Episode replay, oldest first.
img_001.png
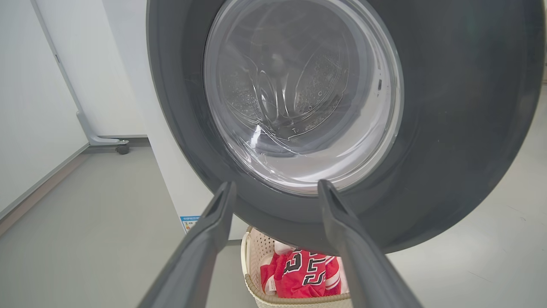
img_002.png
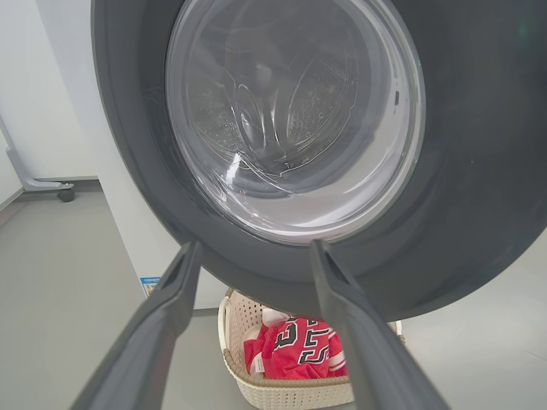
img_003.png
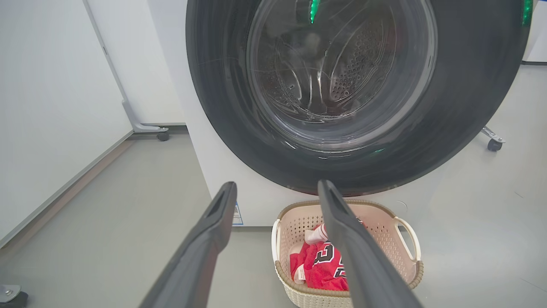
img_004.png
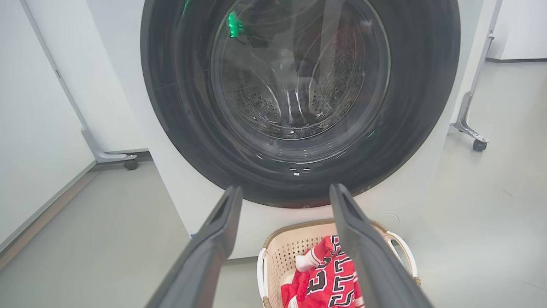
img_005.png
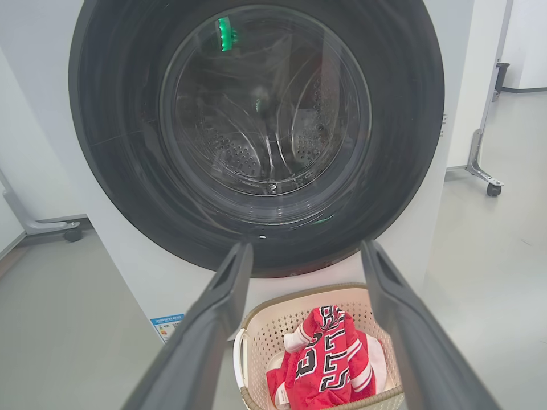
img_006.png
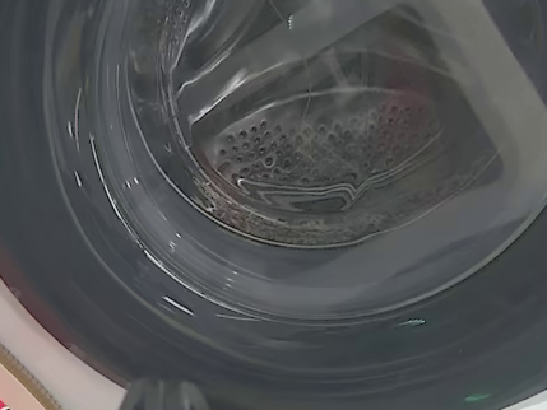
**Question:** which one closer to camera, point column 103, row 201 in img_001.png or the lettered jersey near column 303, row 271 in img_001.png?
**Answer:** lettered jersey near column 303, row 271 in img_001.png

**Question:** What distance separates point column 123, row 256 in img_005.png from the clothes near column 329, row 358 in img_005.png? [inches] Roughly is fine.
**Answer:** 14

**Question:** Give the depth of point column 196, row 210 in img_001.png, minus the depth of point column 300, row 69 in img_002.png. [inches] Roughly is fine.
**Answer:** 4

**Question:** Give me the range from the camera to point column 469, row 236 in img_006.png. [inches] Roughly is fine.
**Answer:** 18

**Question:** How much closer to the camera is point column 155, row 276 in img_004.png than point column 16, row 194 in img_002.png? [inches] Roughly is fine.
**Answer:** 14

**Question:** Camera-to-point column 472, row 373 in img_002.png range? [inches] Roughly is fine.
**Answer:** 22

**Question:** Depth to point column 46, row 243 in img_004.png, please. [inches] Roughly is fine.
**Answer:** 24

